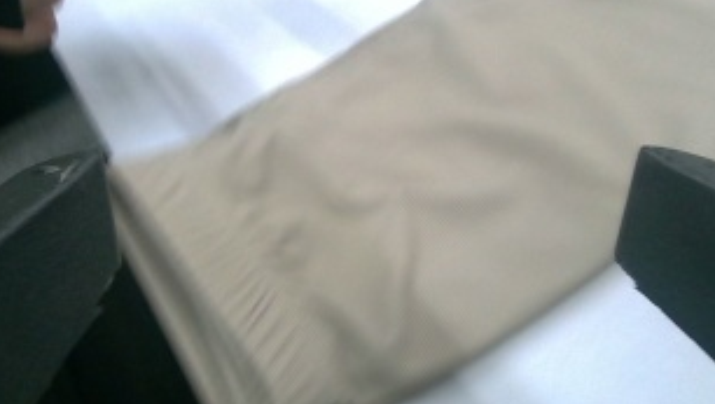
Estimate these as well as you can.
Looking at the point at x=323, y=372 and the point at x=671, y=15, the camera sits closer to the point at x=323, y=372.
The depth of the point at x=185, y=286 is 20.2 cm.
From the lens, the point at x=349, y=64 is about 26.3 cm away.
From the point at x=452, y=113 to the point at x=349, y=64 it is 6.6 cm.
